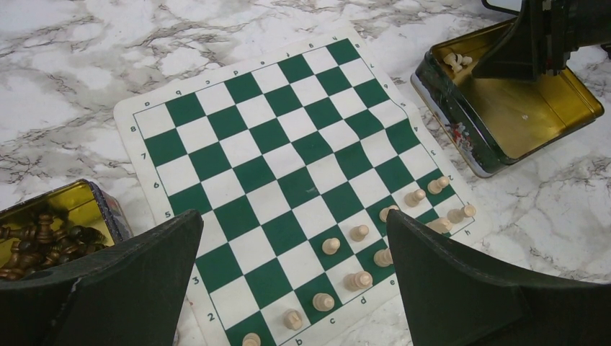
how far is the board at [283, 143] in front of gripper along the direction its pointing
Use centimetres. Roughly is fine. -> 18 cm.
The gold tin at [504, 117], left or right of the fingertips, and how much? Use centimetres. Roughly is fine. -> 26 cm right.
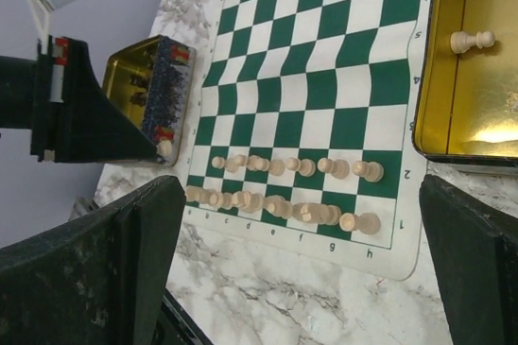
how far is the board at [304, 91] in front of gripper along the direction its pointing
Use centimetres. Roughly is fine. -> 21 cm.
